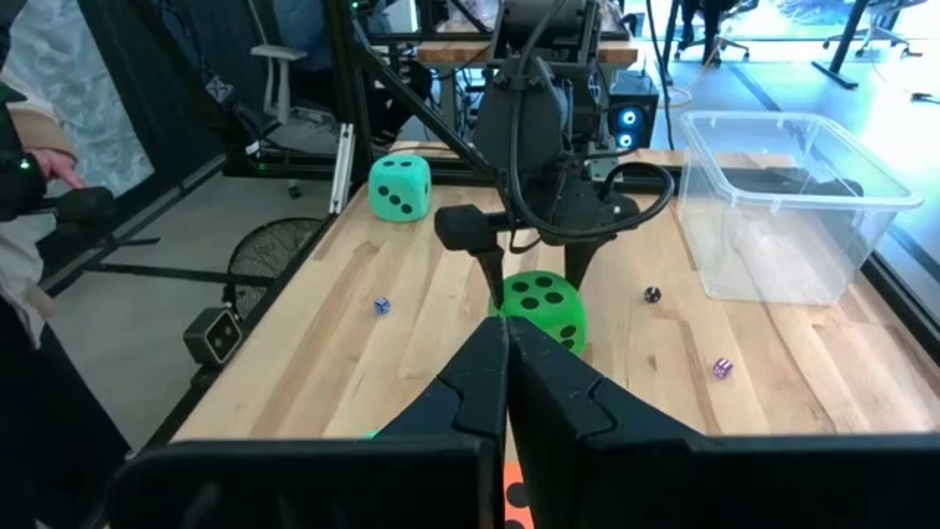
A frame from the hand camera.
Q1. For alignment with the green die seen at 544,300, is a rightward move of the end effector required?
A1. yes

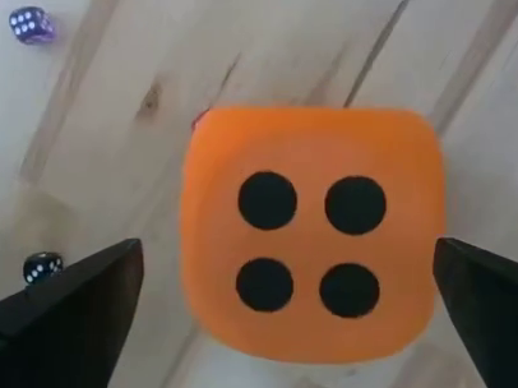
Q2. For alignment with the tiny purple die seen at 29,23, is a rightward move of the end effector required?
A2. no

